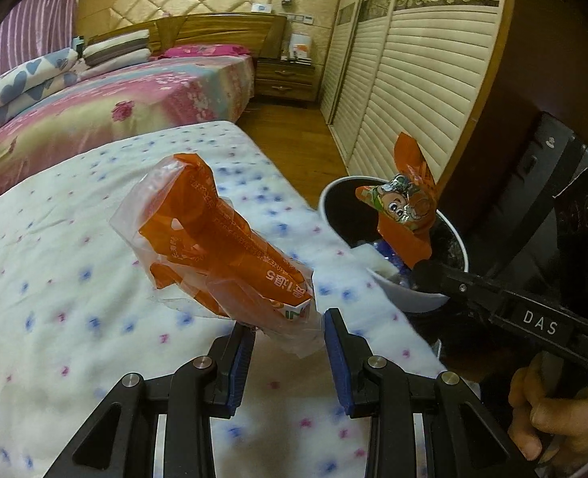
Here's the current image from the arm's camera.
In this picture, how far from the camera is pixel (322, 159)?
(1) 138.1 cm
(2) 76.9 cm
1
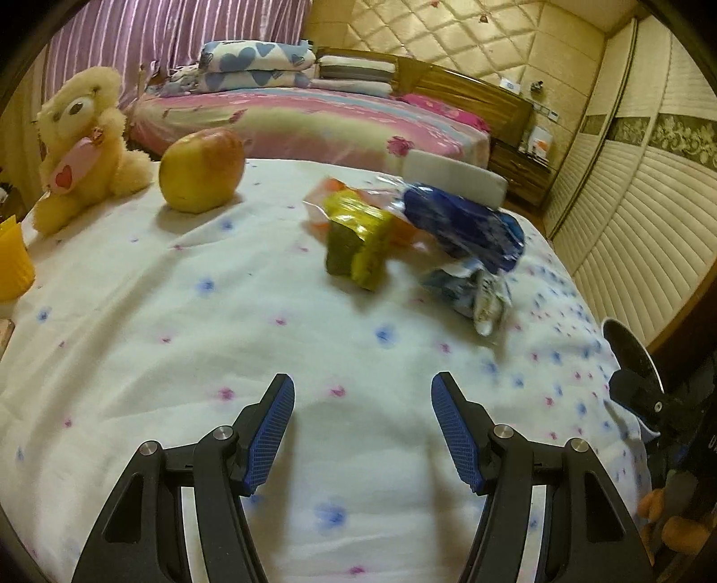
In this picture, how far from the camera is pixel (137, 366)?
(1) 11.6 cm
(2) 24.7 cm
1
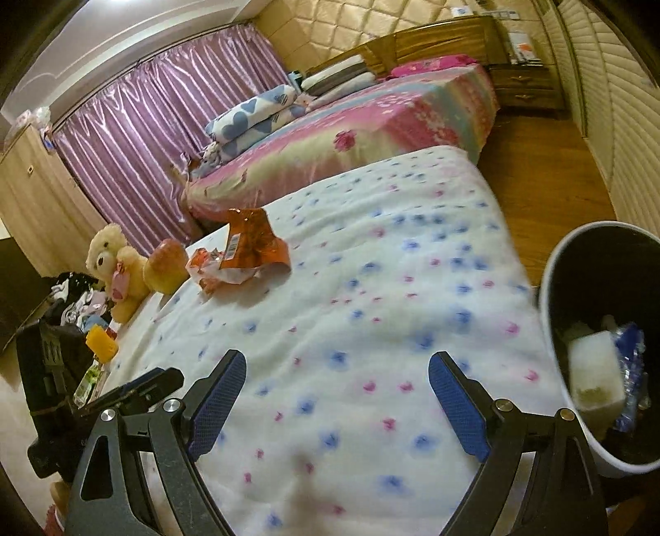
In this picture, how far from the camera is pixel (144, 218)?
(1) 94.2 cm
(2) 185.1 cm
2
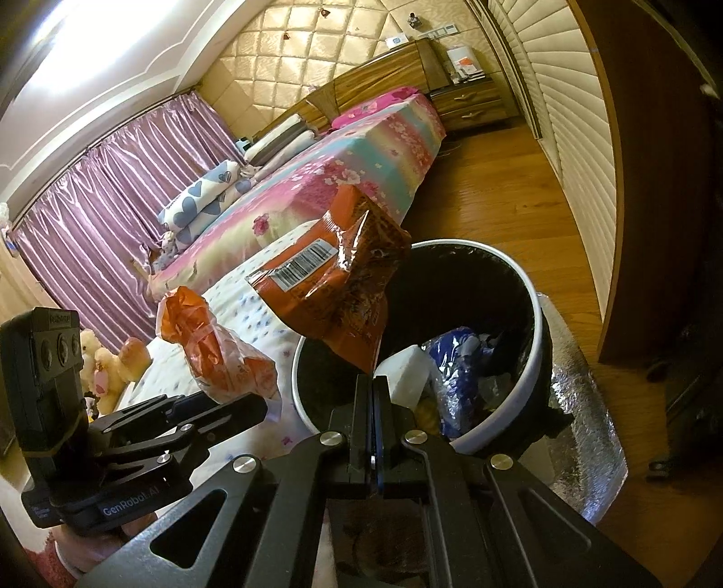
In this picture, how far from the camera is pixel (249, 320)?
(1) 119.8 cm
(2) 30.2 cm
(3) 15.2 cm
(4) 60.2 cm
2
